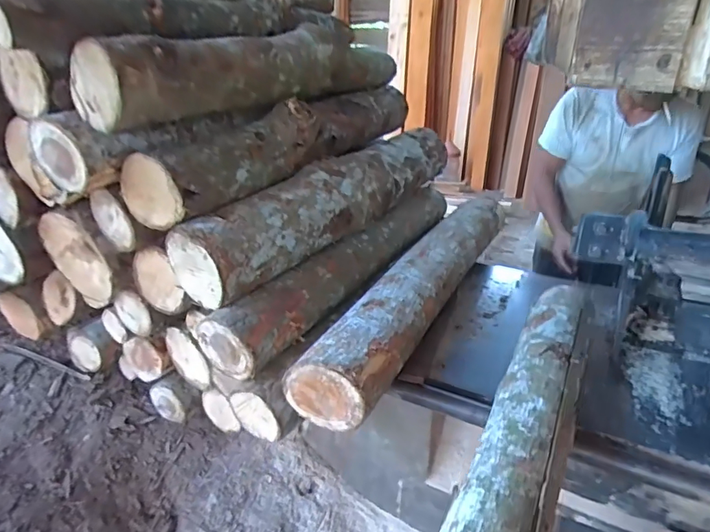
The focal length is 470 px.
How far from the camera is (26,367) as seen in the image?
60.29 inches

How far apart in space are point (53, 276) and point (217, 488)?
800mm

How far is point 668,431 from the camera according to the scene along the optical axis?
921 millimetres

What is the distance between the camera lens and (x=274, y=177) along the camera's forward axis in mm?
1217

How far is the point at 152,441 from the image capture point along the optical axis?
147.1 centimetres

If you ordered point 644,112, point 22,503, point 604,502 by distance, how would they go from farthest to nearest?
point 644,112 > point 22,503 > point 604,502

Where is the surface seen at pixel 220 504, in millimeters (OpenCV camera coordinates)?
(-400, 710, 1387)

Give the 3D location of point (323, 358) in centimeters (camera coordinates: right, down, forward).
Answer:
(-5.9, 17.4, 87.9)

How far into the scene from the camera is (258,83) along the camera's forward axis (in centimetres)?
109.3

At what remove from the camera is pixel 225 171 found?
1.041 m

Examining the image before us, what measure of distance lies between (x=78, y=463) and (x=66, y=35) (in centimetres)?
114.5

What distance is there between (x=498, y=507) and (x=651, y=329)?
2.591ft

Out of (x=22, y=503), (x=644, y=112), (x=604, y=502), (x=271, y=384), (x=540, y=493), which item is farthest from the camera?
(x=644, y=112)

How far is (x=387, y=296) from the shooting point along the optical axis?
43.05 inches

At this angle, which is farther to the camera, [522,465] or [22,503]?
[22,503]

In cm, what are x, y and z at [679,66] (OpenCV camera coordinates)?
(35.8, -22.0, 51.5)

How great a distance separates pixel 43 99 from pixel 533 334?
112.8 centimetres

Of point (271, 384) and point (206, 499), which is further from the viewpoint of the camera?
point (206, 499)

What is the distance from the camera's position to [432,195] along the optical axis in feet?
5.741

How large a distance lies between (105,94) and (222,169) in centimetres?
28.1

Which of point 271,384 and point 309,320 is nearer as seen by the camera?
point 271,384

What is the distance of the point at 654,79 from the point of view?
0.531 m

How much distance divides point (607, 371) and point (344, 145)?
0.942 metres
